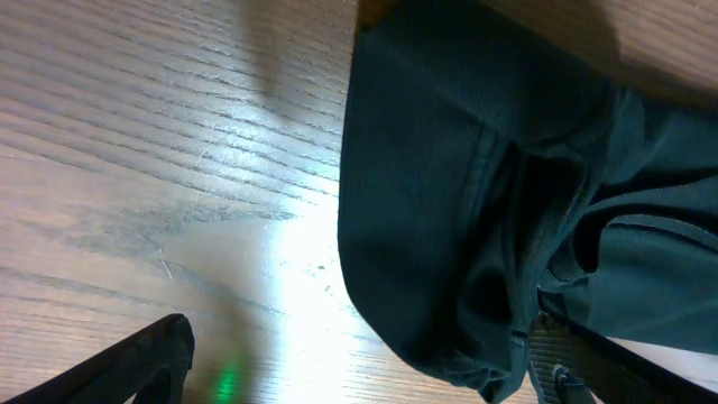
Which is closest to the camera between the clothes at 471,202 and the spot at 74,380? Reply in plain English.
That's the spot at 74,380.
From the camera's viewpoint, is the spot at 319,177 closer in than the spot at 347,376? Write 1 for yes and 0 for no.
1
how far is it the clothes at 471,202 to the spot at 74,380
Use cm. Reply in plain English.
I'd say 15.4 centimeters.
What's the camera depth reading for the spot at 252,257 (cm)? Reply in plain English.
Roughly 19.0 centimeters.
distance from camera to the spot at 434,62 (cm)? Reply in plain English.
About 13.9 centimeters from the camera.
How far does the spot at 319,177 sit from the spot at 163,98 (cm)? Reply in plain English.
approx 7.2 centimeters
